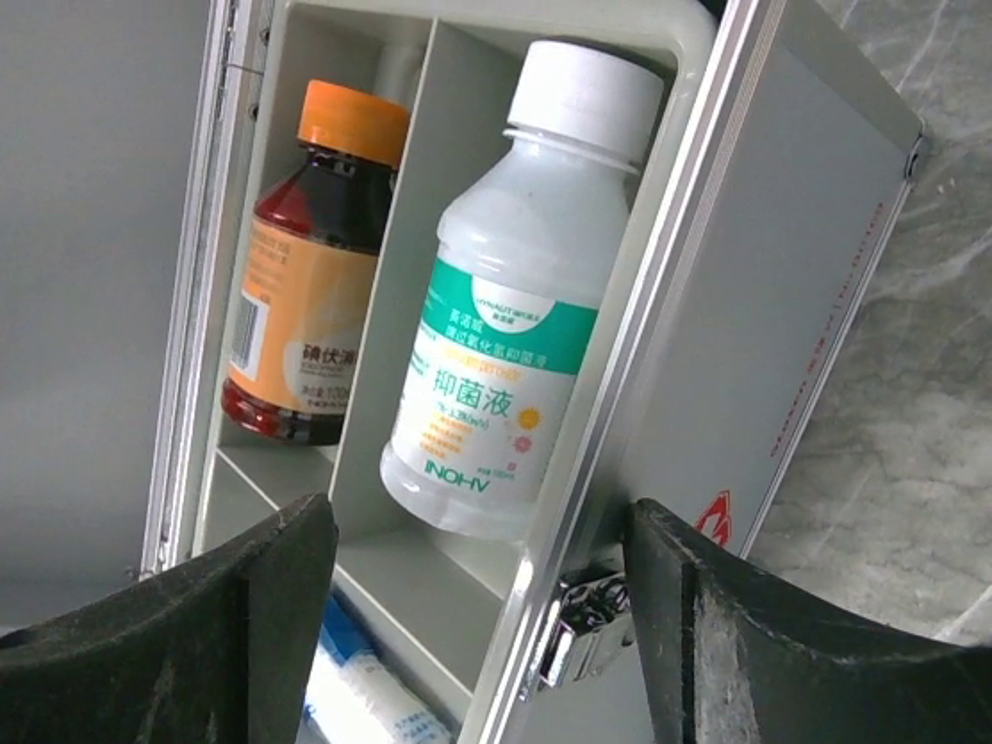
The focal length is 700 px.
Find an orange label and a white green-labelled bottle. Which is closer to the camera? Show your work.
Orange label: at (304, 302), depth ~ 20.8 cm
White green-labelled bottle: at (530, 239), depth ~ 14.2 cm
Comparison: 14.2 < 20.8
Answer: white green-labelled bottle
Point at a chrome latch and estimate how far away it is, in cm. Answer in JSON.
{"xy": [593, 625], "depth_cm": 14.1}
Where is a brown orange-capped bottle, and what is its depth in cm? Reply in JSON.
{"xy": [320, 223], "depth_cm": 20.2}
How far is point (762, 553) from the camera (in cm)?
23.1
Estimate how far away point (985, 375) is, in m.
0.186
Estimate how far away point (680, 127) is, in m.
0.114
